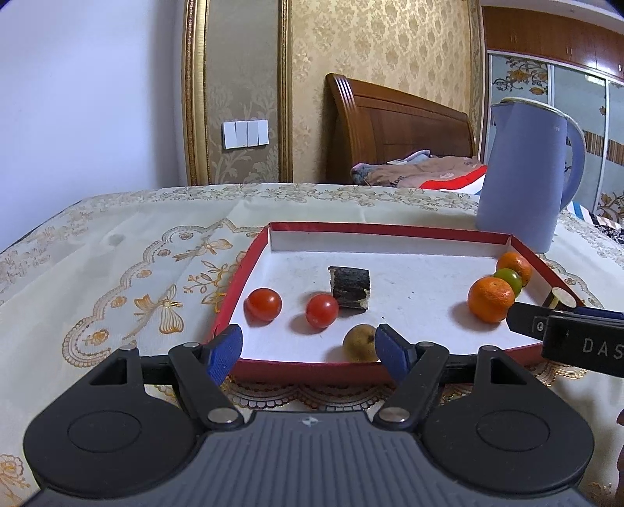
Q1. From the gripper camera's point of view, where exactly is the tall blue jug? Please answer with x, y, z in cm using the axes x right, y down, z forward.
A1. (32.3, -10.0, 34.3)

